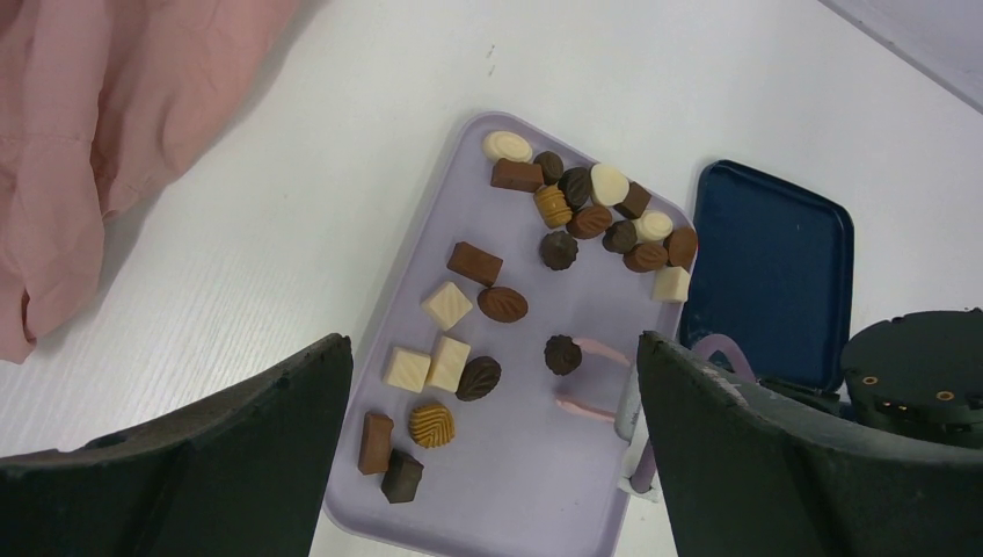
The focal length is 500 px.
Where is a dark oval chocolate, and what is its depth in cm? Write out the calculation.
Position in the image: (482, 370)
Edges: (473, 399), (487, 356)
Apparent span = √((487 − 473)² + (399 − 356)²) = 45 px
Real span ≈ 3.1 cm
Depth = focal length × real span ÷ apparent span = 500 × 3.1 ÷ 45 = 34.4 cm
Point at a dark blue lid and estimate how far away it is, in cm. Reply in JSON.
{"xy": [772, 272], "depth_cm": 46.0}
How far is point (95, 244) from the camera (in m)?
0.26
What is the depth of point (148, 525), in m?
0.06
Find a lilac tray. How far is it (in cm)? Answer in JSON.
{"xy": [521, 498], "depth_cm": 35.6}
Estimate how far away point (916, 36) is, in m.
0.56
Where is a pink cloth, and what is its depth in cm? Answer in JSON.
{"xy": [128, 72], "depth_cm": 27.4}
